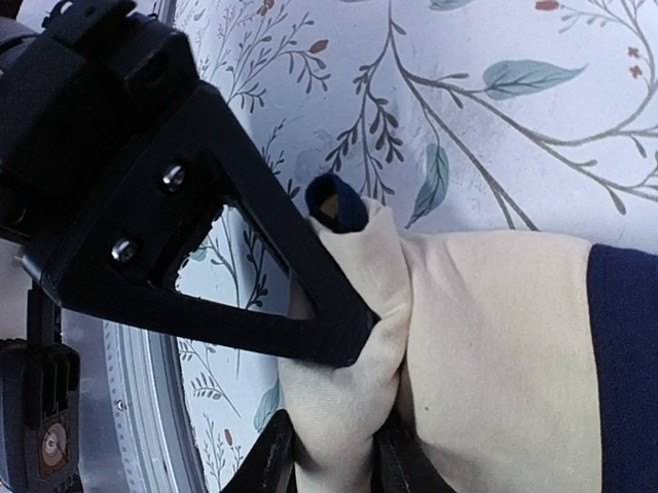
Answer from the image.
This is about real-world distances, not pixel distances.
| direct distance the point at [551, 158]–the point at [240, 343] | 9.2 cm. |
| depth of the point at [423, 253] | 9.1 cm. |
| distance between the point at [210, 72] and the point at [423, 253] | 20.8 cm. |
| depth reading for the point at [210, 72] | 21.8 cm. |
